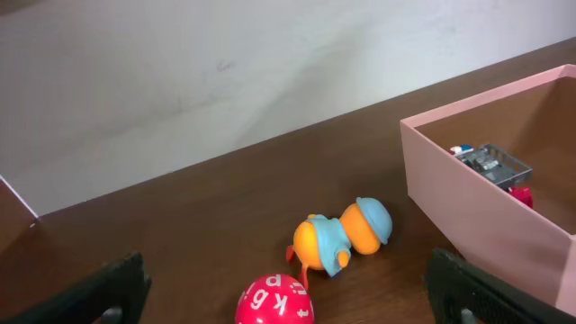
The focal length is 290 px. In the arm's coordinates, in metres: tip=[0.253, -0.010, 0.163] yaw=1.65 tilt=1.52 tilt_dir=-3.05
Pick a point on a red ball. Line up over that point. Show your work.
Red ball: pixel (274, 302)
Going straight down, the gripper lands: below the picture
Error right in the picture ≈ -0.043 m
Error up in the picture ≈ 0.070 m
Picture right, in the arm's axes = (cos(yaw), sin(yaw)) = (cos(1.65), sin(1.65)) = (-0.079, 0.997)
Picture up, in the arm's axes = (-sin(yaw), cos(yaw)) = (-0.997, -0.079)
Move = error right · picture right + error up · picture up = -0.043 · (-0.079, 0.997) + 0.070 · (-0.997, -0.079) = (-0.066, -0.048) m
Target = tip + move = (0.253, -0.010) + (-0.066, -0.048) = (0.187, -0.058) m
Distance to move = √((-0.066)² + (-0.048)²) = 0.082 m
Already lined up (within 0.02 m)? 0.082 ≥ 0.02, so no
